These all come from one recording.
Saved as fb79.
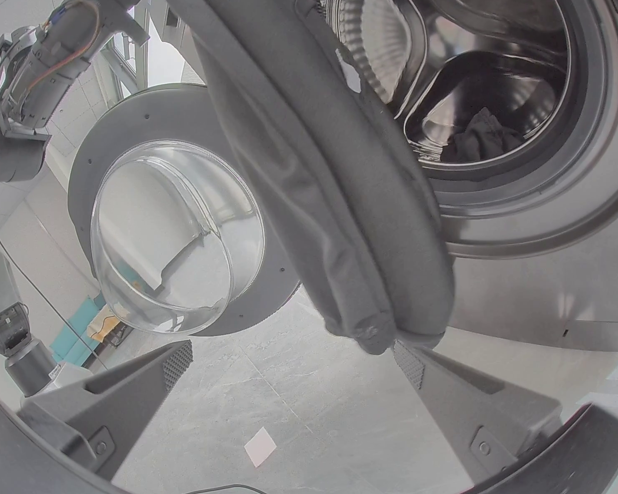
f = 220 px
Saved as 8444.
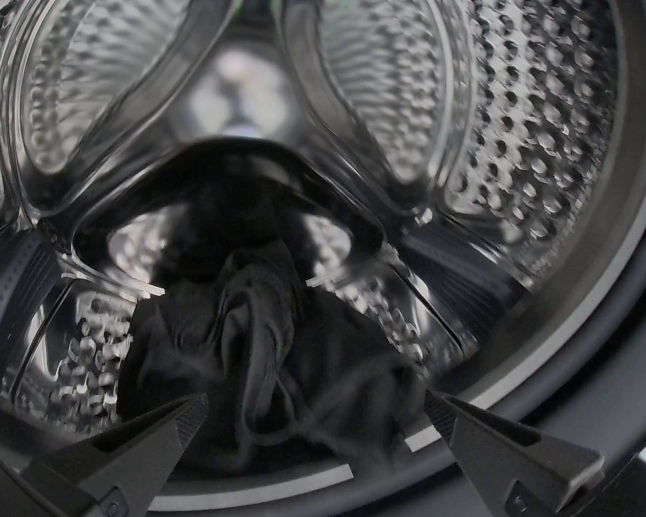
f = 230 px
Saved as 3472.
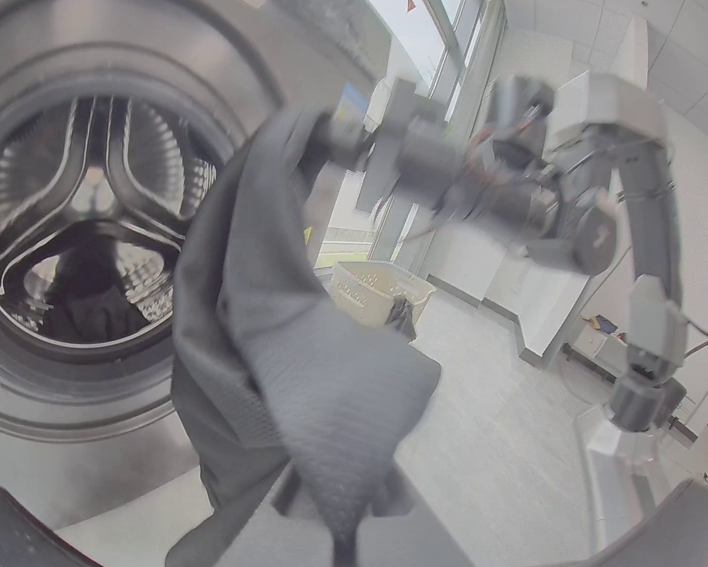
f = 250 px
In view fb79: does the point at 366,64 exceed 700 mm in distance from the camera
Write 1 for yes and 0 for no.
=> 0
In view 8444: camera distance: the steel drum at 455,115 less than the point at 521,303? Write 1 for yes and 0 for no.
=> 0
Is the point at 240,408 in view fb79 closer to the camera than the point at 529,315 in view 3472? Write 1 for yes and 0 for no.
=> 1
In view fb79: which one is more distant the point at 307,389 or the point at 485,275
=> The point at 307,389
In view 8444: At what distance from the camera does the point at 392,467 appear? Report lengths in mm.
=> 86 mm
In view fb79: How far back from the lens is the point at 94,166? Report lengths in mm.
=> 221 mm
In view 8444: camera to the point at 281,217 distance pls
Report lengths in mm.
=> 248 mm
